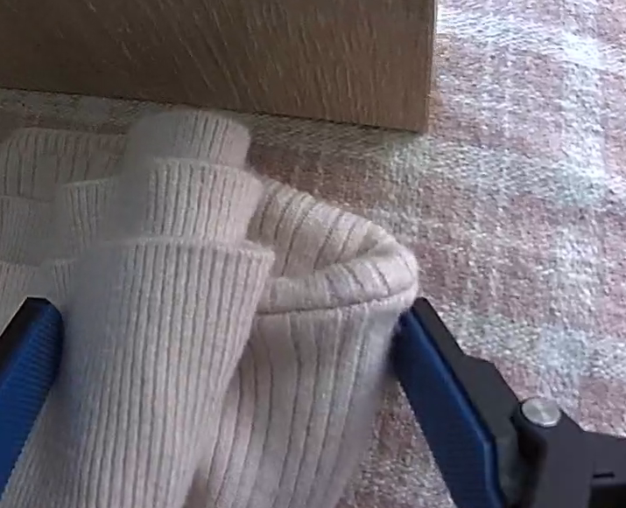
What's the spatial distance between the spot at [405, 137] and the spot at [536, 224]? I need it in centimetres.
About 5.3 cm.
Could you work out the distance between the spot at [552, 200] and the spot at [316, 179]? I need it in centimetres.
About 8.0 cm.
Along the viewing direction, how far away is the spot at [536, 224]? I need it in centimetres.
About 16.5 cm.
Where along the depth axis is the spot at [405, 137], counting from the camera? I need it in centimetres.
About 17.9 cm.
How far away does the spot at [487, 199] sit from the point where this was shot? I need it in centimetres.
About 17.0 cm.
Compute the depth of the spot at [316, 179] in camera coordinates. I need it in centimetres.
About 18.1 cm.
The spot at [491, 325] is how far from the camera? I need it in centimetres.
About 16.3 cm.
